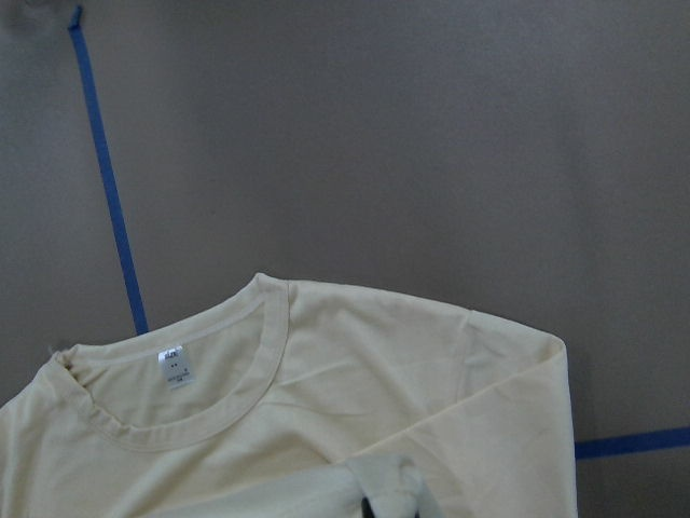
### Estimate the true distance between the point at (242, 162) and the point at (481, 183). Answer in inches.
6.1 in.

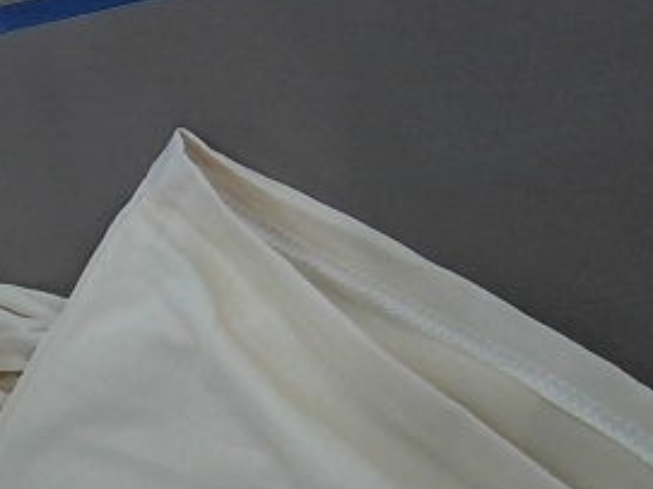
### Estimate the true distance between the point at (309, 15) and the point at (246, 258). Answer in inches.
3.3 in.

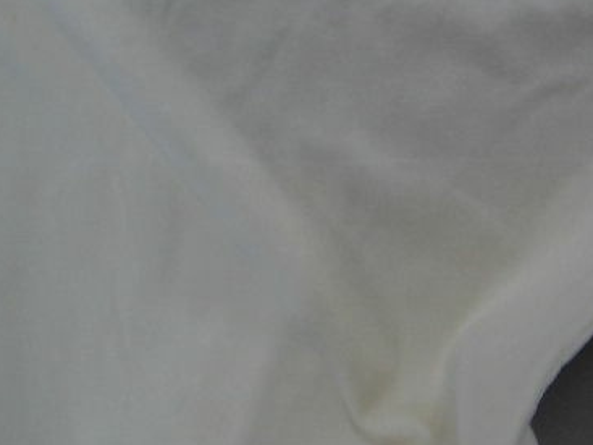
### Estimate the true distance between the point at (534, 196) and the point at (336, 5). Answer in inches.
3.1 in.

